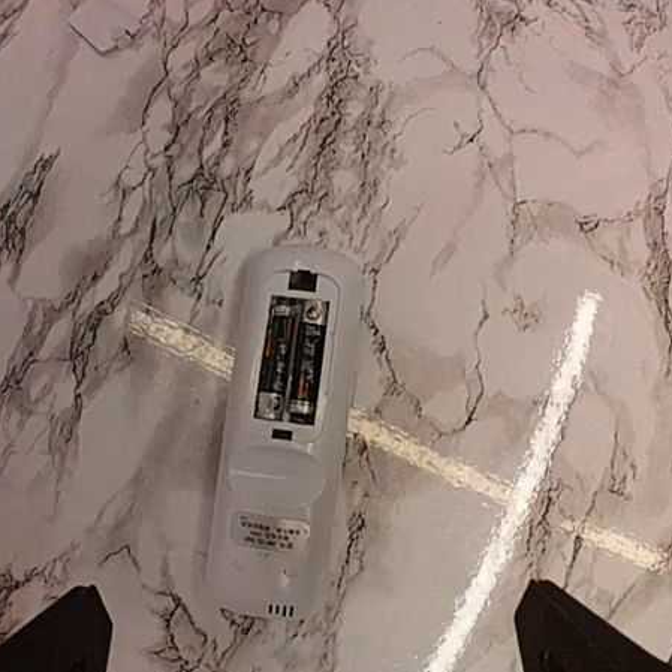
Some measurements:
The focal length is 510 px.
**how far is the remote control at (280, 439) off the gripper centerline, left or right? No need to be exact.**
1 centimeter left

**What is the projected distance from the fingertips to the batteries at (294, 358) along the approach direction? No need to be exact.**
~10 centimeters

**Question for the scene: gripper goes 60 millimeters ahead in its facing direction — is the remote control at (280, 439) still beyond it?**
yes

